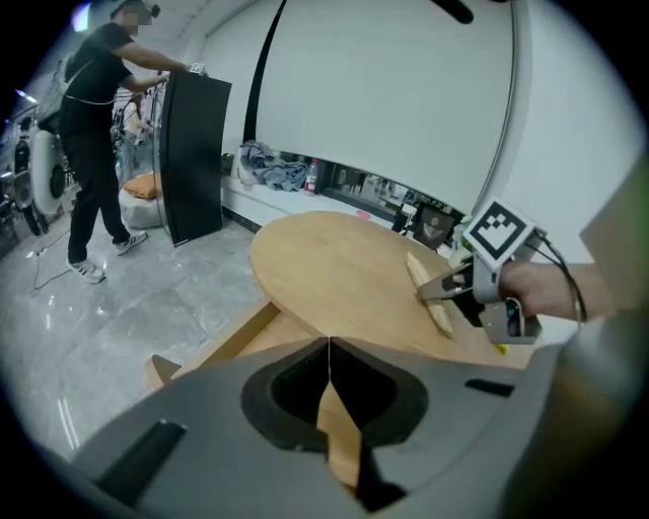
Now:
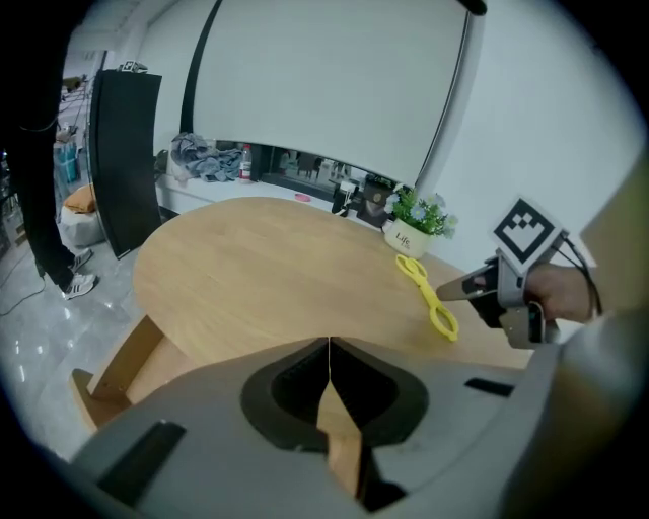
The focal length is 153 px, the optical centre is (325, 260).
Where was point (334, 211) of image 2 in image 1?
[395, 231]
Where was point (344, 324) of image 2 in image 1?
[441, 329]
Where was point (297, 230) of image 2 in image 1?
[383, 248]
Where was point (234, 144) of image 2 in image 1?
[295, 156]
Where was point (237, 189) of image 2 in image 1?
[303, 200]
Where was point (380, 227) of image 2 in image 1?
[435, 250]
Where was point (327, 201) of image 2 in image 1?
[385, 220]
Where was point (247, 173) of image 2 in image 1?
[312, 187]
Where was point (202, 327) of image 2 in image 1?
[348, 324]
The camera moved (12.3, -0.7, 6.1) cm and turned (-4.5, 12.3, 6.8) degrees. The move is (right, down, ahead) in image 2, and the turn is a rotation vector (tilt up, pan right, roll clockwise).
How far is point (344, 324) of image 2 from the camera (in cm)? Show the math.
Same point in image 1: (441, 329)
Lens distortion: too large to triangulate
Estimated depth: about 17.8 cm
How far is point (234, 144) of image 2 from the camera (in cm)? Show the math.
Same point in image 1: (295, 156)
Lens distortion: too large to triangulate
Estimated depth: about 80.4 cm
